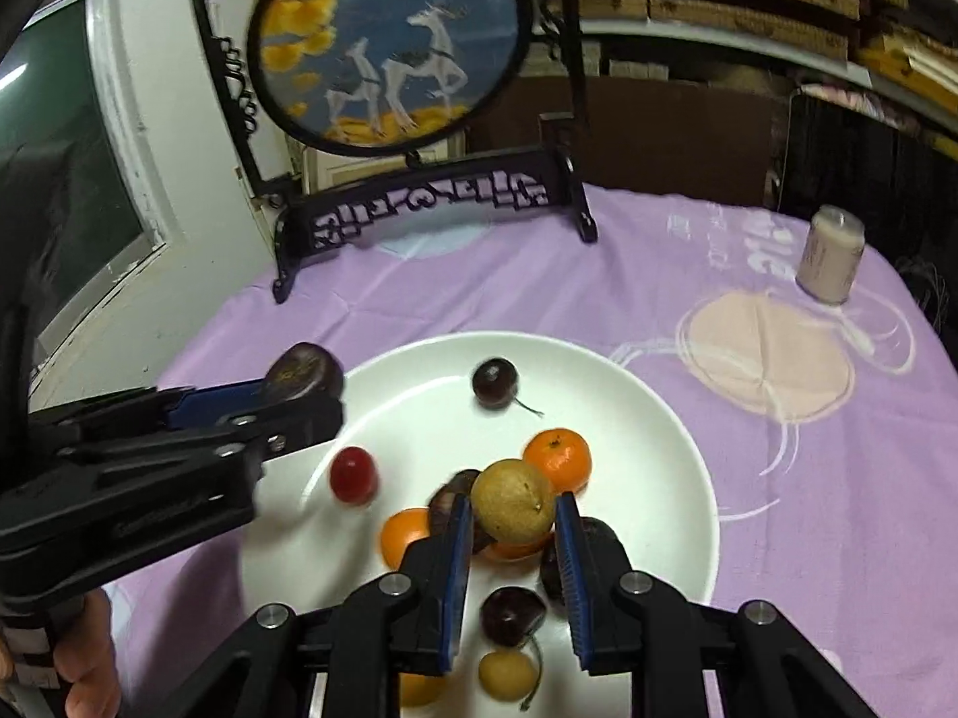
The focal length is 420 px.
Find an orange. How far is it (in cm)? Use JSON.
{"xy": [557, 451], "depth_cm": 21.1}
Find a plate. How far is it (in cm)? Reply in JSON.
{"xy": [310, 549], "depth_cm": 21.1}
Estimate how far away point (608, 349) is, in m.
0.31
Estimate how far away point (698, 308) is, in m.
0.34
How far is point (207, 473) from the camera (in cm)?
7.3
